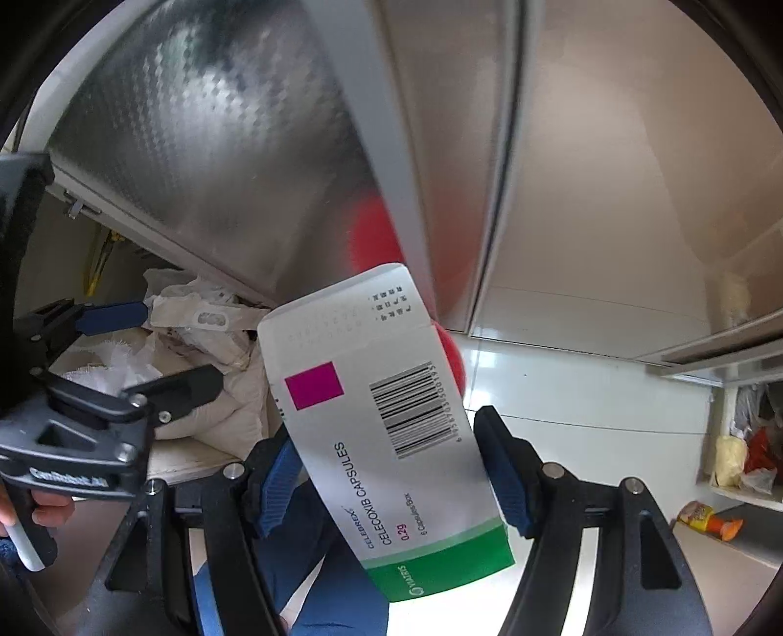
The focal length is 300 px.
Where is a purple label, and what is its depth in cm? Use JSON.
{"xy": [316, 385], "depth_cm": 8.7}
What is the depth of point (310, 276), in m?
0.368
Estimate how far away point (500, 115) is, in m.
0.093
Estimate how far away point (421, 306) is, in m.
0.091
